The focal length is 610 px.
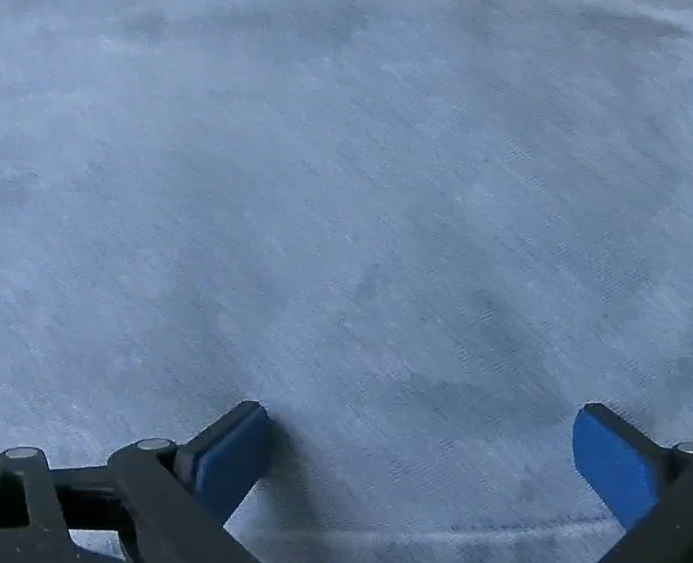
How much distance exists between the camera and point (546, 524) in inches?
5.78

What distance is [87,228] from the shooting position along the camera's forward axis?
19.1cm

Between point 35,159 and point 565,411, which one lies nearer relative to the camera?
point 565,411

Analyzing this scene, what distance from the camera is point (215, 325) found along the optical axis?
0.578 ft

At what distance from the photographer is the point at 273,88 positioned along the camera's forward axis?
0.668ft

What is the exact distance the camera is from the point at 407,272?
0.176m

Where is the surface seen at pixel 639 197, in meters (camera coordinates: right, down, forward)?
(0.091, -0.026, 0.175)

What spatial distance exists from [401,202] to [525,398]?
0.069m

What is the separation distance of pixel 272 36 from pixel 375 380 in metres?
0.130

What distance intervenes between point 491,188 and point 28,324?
155 mm

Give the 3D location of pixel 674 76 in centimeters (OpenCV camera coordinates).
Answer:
(11.4, -7.3, 18.5)

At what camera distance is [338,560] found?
0.149 m

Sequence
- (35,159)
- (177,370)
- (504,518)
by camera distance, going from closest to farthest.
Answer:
(504,518) < (177,370) < (35,159)

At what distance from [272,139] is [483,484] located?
0.125 m

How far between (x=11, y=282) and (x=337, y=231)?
11.3cm

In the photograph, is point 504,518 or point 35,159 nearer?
point 504,518

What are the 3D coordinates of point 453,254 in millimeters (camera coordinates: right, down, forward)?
(31, -8, 177)

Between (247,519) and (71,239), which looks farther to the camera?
(71,239)

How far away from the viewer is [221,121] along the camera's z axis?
20.1 cm

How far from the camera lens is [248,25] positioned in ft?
0.701

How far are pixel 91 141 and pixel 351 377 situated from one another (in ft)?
0.414

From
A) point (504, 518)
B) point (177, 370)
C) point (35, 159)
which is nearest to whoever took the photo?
point (504, 518)

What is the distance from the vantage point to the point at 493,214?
0.180m
